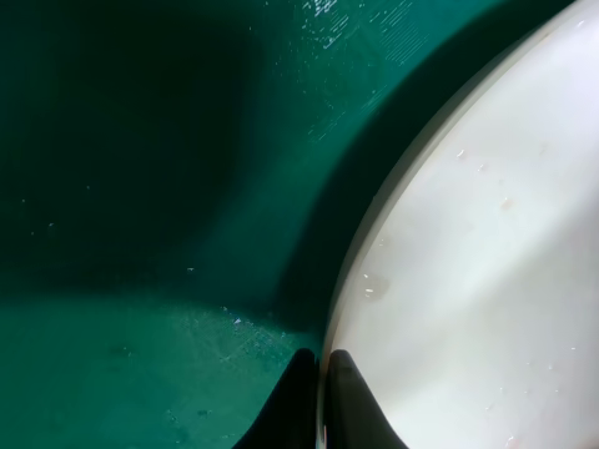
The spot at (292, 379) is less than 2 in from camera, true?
No.
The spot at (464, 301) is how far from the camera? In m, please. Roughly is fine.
The depth is 0.11 m.
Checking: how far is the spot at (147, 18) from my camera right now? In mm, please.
Close to 73 mm.
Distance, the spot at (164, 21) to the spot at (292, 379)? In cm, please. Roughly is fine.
Looks like 7 cm.
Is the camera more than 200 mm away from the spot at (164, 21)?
No.
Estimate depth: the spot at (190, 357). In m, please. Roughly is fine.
Somewhere near 0.10 m.
